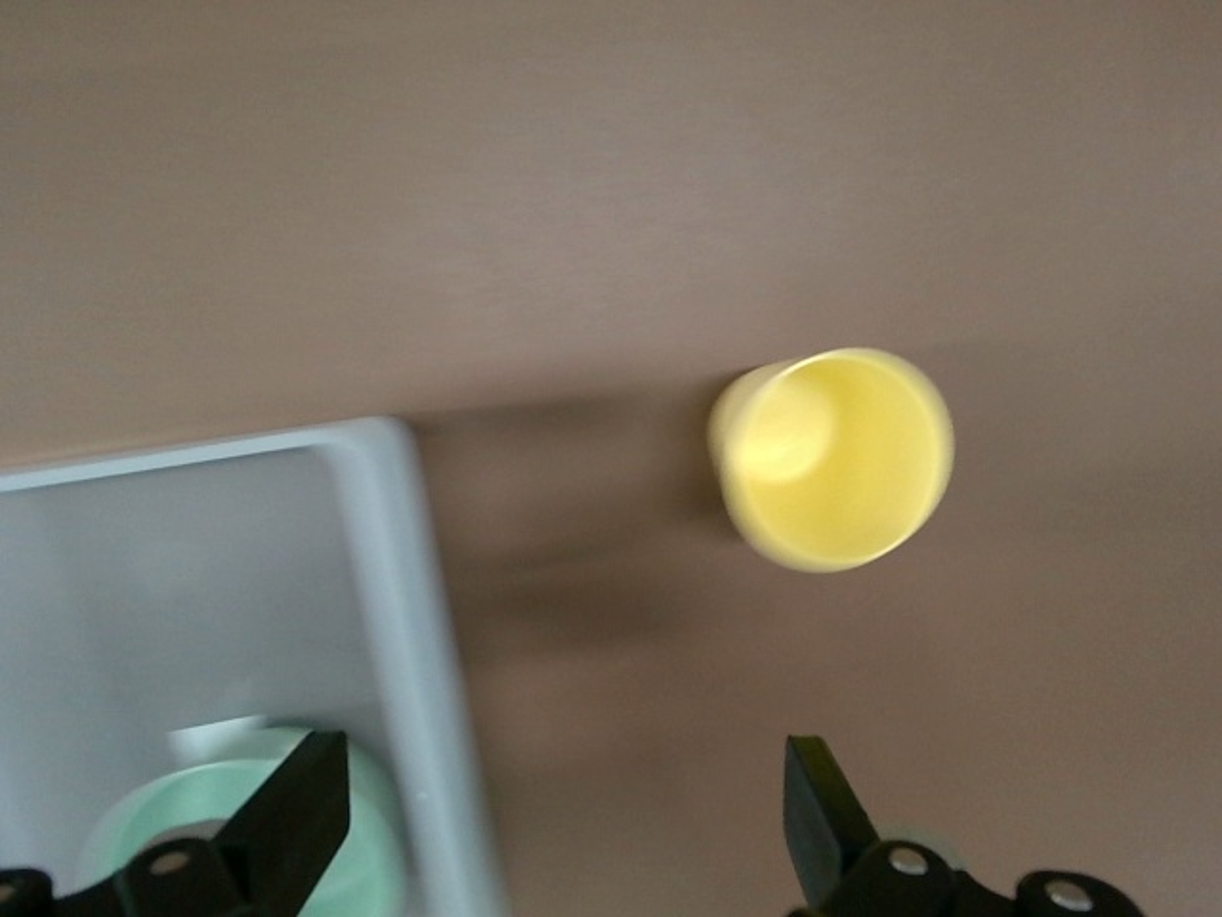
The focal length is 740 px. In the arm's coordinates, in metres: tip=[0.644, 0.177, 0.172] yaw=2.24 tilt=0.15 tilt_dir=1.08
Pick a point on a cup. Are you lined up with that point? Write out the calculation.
Cup: pixel (833, 444)
Spot straight below the gripper: (570, 515)
Error right in the image ≈ 0.121 m
Error up in the image ≈ 0.030 m
Image right, in the arm's axes = (cos(yaw), sin(yaw)) = (cos(2.24), sin(2.24)) = (-0.620, 0.784)
Image up, in the arm's axes = (-sin(yaw), cos(yaw)) = (-0.784, -0.620)
Move = error right × image right + error up × image up = 0.121 × (-0.620, 0.784) + 0.030 × (-0.784, -0.620) = (-0.099, 0.076) m
New position = tip + move = (0.644, 0.177) + (-0.099, 0.076) = (0.545, 0.253) m
Length of the move = √((-0.099)² + 0.076²) = 0.125 m
Lined up (within 0.02 m)? 0.125 ≥ 0.02, so no
